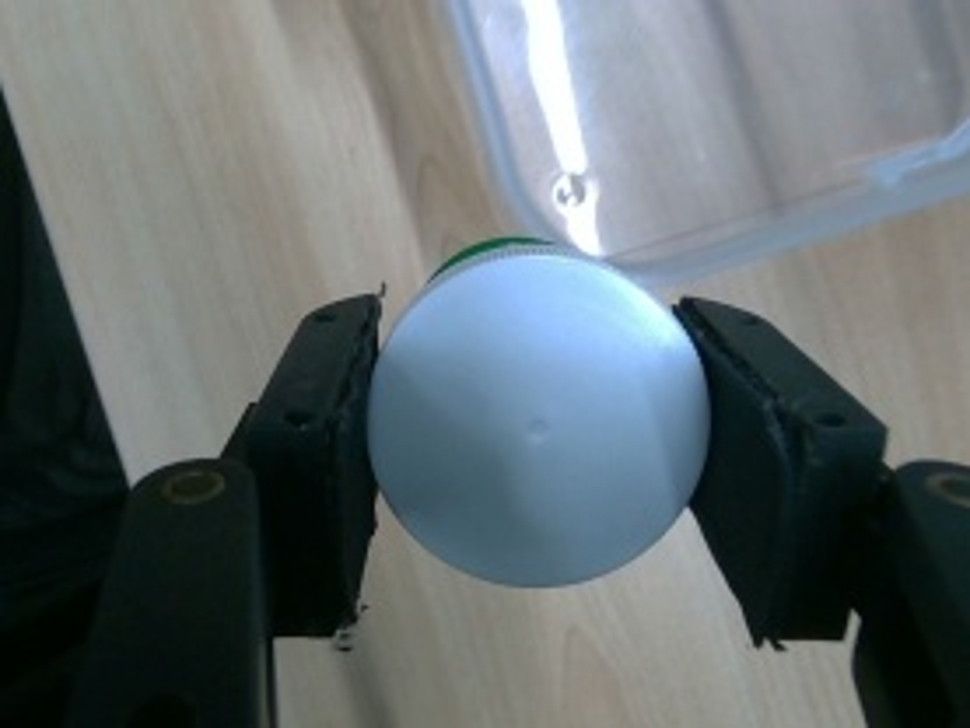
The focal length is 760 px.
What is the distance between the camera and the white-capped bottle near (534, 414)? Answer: 8.4 cm or so.
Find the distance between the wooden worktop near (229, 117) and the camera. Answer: 26.8 cm.
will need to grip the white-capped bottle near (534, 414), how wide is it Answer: Best guess: 3.9 cm.
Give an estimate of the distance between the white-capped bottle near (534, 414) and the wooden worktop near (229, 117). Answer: 21.9 cm or so.
